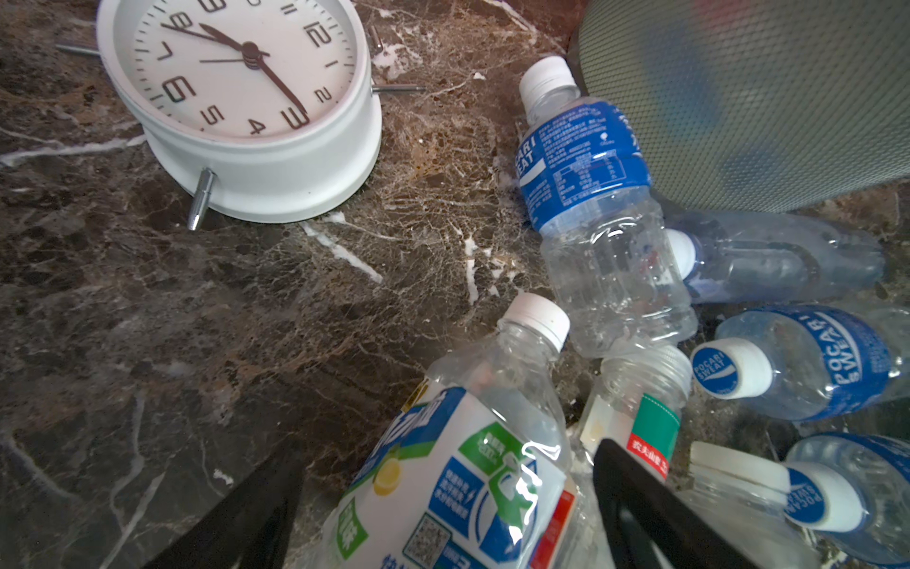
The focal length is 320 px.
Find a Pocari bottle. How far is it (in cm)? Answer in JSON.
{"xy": [595, 214], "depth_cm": 15.7}
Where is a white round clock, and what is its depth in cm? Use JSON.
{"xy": [241, 79], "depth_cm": 13.9}
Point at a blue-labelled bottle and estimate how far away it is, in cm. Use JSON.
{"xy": [747, 255], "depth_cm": 18.7}
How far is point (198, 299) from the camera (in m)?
0.154
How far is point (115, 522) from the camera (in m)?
0.129
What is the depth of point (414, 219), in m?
0.191
